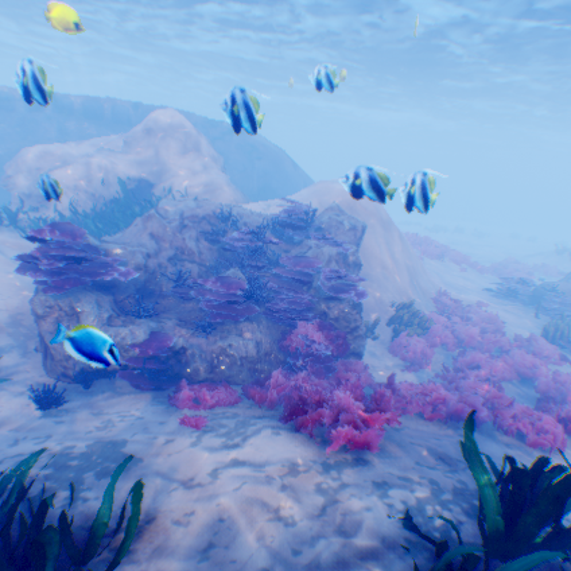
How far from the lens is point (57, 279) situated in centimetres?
772

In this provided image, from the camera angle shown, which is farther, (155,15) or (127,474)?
(155,15)

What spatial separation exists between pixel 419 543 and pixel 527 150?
8931 centimetres

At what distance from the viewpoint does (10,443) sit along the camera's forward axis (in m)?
5.64

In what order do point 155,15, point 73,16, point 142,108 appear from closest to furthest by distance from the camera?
point 73,16 → point 142,108 → point 155,15

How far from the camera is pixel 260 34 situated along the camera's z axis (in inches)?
1163

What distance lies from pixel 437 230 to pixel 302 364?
38.0 metres

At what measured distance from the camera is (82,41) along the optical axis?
36789mm

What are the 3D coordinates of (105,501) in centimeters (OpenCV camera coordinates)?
(-158, 190, 361)

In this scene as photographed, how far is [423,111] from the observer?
51.8 meters

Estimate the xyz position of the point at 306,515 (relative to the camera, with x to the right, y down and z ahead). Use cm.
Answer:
(19, 225, 410)

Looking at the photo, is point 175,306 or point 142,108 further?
point 142,108

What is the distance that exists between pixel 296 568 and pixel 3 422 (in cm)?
537

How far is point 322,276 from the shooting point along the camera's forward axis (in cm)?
973

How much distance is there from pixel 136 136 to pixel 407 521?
52.7 feet

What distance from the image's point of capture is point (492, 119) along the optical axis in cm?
5184

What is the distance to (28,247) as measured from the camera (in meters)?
12.0

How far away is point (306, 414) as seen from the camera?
19.3 ft

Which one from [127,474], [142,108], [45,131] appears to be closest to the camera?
[127,474]

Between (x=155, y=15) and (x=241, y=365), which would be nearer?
(x=241, y=365)

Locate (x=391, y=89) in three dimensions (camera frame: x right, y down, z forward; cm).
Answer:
(980, -1830, 4210)

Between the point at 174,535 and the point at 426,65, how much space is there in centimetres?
3575

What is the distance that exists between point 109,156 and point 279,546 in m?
15.1
